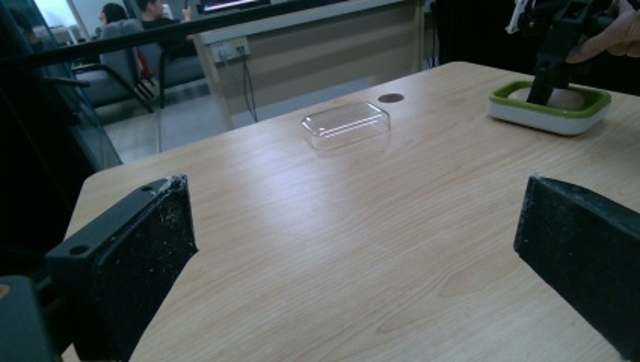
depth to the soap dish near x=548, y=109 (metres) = 0.421
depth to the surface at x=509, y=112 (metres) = 0.466
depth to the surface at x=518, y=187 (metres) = 0.363
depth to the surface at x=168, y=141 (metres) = 2.209
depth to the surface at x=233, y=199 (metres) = 0.438
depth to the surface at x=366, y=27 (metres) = 1.495
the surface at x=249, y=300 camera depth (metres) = 0.295
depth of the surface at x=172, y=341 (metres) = 0.272
